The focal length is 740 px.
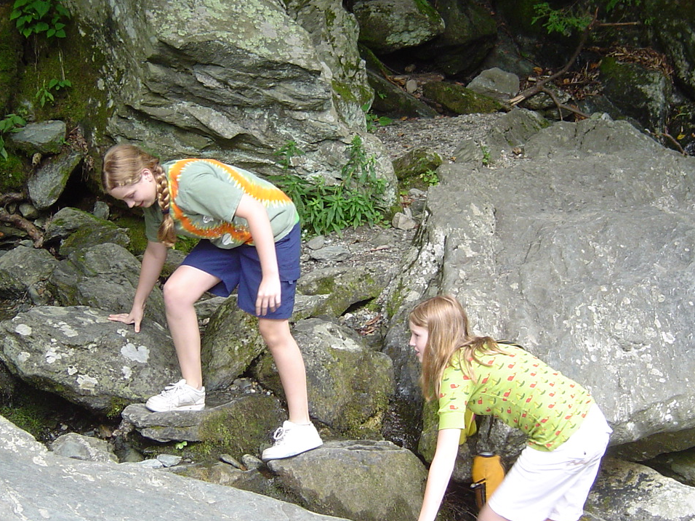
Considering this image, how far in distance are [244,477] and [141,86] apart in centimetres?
355

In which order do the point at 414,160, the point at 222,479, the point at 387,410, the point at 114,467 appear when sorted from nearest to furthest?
the point at 114,467 → the point at 222,479 → the point at 387,410 → the point at 414,160

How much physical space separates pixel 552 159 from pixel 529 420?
3419 millimetres

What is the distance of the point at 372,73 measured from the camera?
8.77 metres

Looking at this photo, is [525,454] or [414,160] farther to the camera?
[414,160]

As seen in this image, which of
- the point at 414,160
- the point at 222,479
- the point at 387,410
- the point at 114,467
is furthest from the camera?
the point at 414,160

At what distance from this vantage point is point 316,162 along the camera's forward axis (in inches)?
247

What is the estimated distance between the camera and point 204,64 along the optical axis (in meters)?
5.76

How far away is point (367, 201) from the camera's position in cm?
620

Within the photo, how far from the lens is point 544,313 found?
4104 mm

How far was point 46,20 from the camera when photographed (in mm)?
6362

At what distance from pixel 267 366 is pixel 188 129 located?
2.56 meters

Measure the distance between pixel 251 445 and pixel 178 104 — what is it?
3.14 metres

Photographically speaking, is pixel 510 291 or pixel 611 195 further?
pixel 611 195

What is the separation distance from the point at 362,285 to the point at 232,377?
1257 mm

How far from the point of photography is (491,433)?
11.8 feet

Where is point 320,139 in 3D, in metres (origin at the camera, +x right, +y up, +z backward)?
(-0.23, 1.02, -6.23)

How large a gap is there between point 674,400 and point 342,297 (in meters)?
2.12

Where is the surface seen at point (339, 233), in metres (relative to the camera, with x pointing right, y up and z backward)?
(-0.07, 0.22, -6.05)

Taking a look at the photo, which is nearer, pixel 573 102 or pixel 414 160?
pixel 414 160

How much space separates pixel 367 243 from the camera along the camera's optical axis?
5.91 m

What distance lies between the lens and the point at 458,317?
307 cm

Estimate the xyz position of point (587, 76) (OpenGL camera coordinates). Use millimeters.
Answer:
(2884, 2209, -8985)
